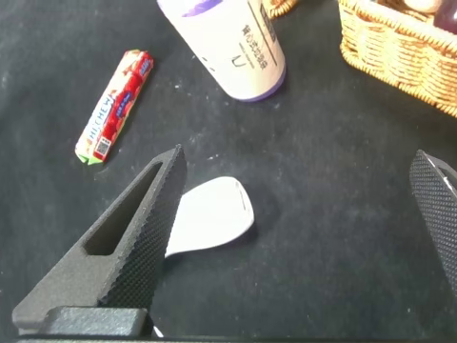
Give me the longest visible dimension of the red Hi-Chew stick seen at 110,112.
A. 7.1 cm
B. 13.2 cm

B. 13.2 cm

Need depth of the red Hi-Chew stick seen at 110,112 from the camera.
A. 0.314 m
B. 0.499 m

A. 0.314 m

